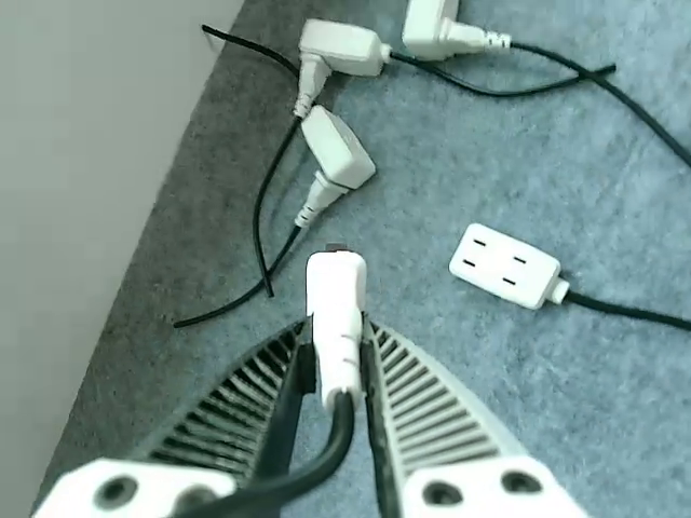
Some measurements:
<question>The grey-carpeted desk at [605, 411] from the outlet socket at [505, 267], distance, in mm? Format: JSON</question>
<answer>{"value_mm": 84}</answer>
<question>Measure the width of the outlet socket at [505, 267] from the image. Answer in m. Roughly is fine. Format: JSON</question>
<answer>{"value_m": 0.03}</answer>
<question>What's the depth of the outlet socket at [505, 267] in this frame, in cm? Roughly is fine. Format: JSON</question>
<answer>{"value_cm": 25}</answer>
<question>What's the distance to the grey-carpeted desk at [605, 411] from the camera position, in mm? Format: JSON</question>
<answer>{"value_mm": 237}</answer>
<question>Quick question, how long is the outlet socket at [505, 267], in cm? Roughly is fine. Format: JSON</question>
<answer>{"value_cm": 6}</answer>
